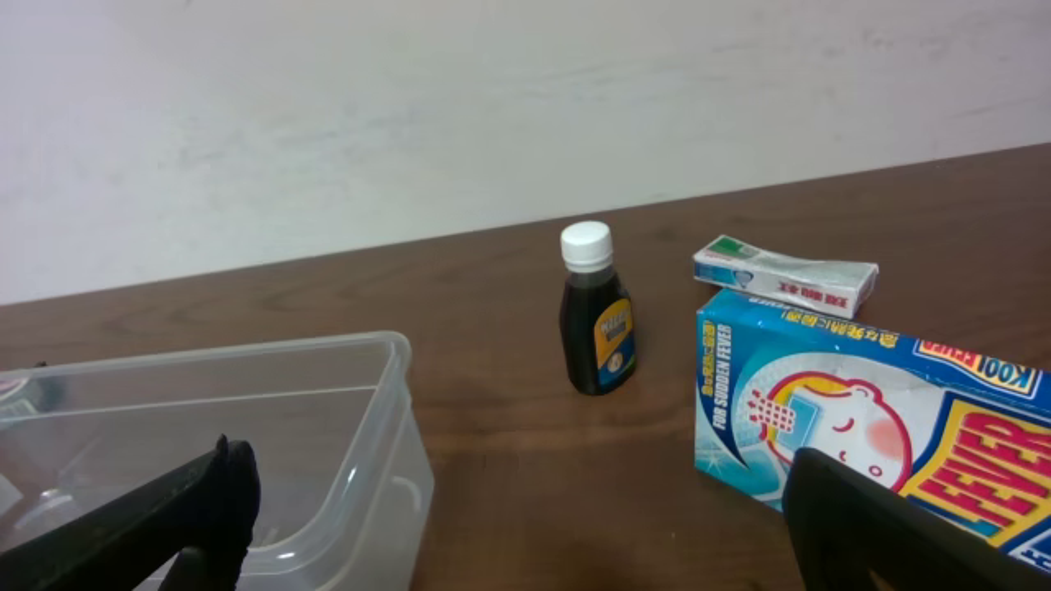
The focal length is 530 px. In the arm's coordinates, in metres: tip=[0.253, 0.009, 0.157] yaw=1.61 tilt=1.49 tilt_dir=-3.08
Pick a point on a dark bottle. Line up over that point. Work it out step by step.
Dark bottle: pixel (595, 329)
Where the gripper would land: below the picture
Gap right in the picture: about 0.019 m
Gap up in the picture: about 0.210 m
Picture right, in the arm's axes = (cos(yaw), sin(yaw)) = (cos(1.61), sin(1.61)) = (-0.039, 0.999)
Picture up, in the arm's axes = (-sin(yaw), cos(yaw)) = (-0.999, -0.039)
Move = gap right * picture right + gap up * picture up = 0.019 * (-0.039, 0.999) + 0.210 * (-0.999, -0.039) = (-0.211, 0.011) m
Goal = tip + move = (0.253, 0.009) + (-0.211, 0.011) = (0.042, 0.020) m
Length of the move = sqrt((-0.211)^2 + 0.011^2) = 0.211 m
Already lined up (within 0.02 m)? 0.211 >= 0.02, so no
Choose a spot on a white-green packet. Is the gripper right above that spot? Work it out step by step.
White-green packet: pixel (782, 274)
Where the gripper would land: below the picture
Gap right in the picture: about 0.160 m
Gap up in the picture: about 0.281 m
Picture right, in the arm's axes = (cos(yaw), sin(yaw)) = (cos(1.61), sin(1.61)) = (-0.039, 0.999)
Picture up, in the arm's axes = (-sin(yaw), cos(yaw)) = (-0.999, -0.039)
Move = gap right * picture right + gap up * picture up = 0.160 * (-0.039, 0.999) + 0.281 * (-0.999, -0.039) = (-0.287, 0.149) m
Goal = tip + move = (0.253, 0.009) + (-0.287, 0.149) = (-0.034, 0.158) m
Length of the move = sqrt((-0.287)^2 + 0.149^2) = 0.323 m
Lined up (within 0.02 m)? 0.323 >= 0.02, so no
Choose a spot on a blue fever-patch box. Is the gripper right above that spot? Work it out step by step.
Blue fever-patch box: pixel (869, 409)
Where the gripper would land: below the picture
Gap right in the picture: about 0.117 m
Gap up in the picture: about 0.093 m
Picture right, in the arm's axes = (cos(yaw), sin(yaw)) = (cos(1.61), sin(1.61)) = (-0.039, 0.999)
Picture up, in the arm's axes = (-sin(yaw), cos(yaw)) = (-0.999, -0.039)
Move = gap right * picture right + gap up * picture up = 0.117 * (-0.039, 0.999) + 0.093 * (-0.999, -0.039) = (-0.097, 0.113) m
Goal = tip + move = (0.253, 0.009) + (-0.097, 0.113) = (0.156, 0.122) m
Length of the move = sqrt((-0.097)^2 + 0.113^2) = 0.149 m
Lined up (within 0.02 m)? 0.149 >= 0.02, so no
